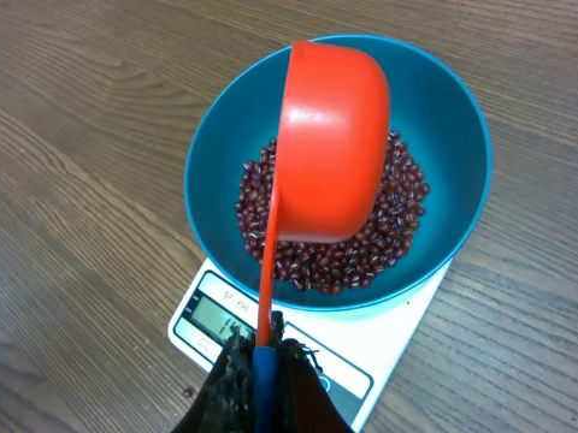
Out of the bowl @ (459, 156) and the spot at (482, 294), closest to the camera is the bowl @ (459, 156).
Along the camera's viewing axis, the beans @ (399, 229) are 250 mm out.
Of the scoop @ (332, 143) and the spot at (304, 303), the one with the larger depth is the spot at (304, 303).
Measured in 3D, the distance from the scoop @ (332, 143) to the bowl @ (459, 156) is 148 mm.
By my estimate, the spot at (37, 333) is 333 mm from the camera.
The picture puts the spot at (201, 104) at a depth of 381 mm.
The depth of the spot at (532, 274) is 264 mm.
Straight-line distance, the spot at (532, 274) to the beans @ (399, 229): 99 mm.
